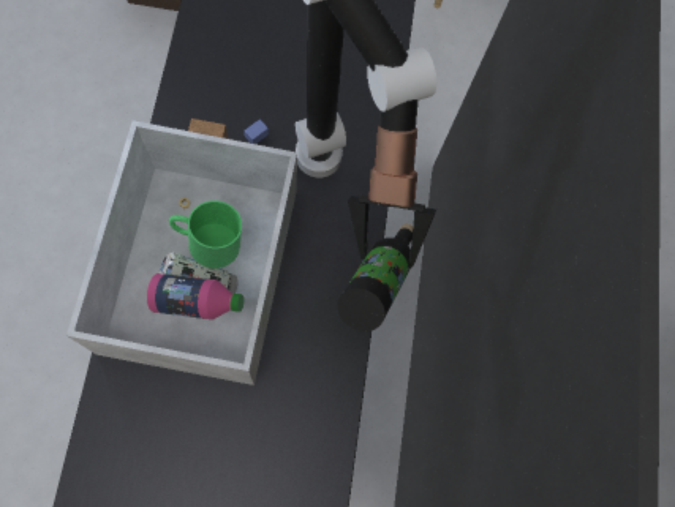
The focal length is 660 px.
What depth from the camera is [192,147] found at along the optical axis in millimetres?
1217

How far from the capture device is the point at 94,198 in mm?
2267

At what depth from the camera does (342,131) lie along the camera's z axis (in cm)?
125.6

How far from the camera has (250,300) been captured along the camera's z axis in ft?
4.131

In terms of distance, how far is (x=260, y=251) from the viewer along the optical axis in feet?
4.242

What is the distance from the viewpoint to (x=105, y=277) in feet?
3.784

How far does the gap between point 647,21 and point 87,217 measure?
1.894 metres

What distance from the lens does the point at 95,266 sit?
3.600ft

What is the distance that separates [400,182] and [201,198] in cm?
47.3

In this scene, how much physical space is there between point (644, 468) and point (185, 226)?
3.064 feet

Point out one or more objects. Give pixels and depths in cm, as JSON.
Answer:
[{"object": "mug", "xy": [212, 231], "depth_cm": 119.3}, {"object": "bottle", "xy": [192, 297], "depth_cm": 105.8}]

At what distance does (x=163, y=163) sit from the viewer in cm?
130.5

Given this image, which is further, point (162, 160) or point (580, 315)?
point (162, 160)

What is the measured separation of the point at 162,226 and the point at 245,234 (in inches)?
6.52

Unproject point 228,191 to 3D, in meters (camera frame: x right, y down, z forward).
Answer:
(-0.221, -0.124, 1.330)

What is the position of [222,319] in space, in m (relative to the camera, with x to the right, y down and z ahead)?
(-0.220, 0.127, 1.243)
